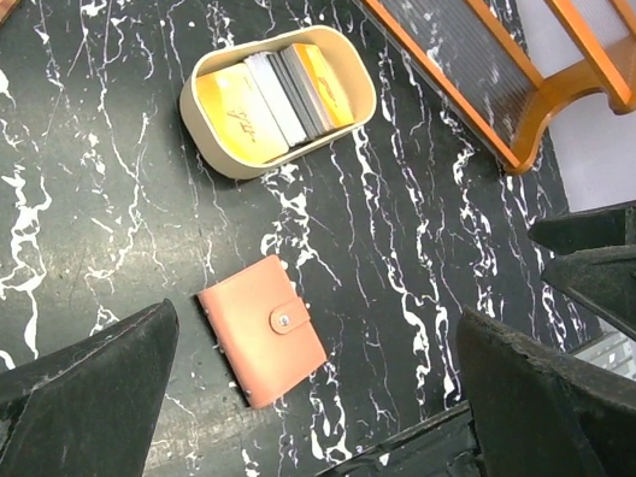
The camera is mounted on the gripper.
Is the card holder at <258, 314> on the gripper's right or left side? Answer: For the card holder at <258, 314>, it's left.
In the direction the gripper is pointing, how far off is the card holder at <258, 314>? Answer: Around 5.1 inches forward.
